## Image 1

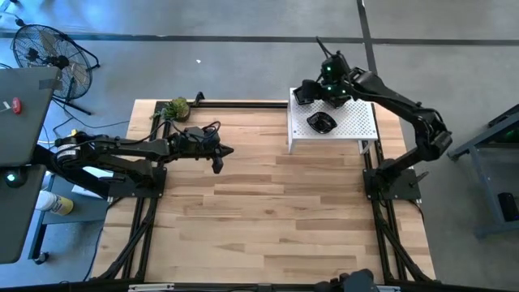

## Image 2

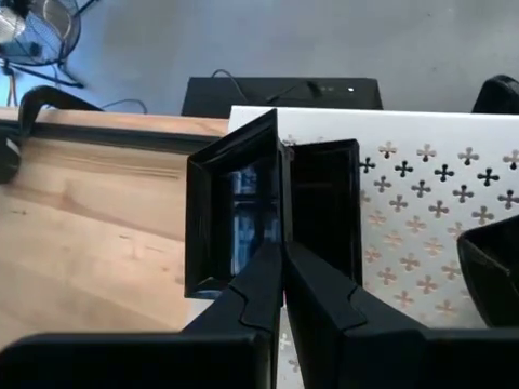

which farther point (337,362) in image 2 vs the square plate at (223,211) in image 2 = The square plate at (223,211) in image 2.
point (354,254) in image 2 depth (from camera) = 13.9 cm.
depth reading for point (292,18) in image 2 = 137.1 cm.
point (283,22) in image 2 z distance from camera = 138.3 cm.
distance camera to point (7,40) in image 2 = 170.6 cm.
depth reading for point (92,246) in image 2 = 43.3 cm.
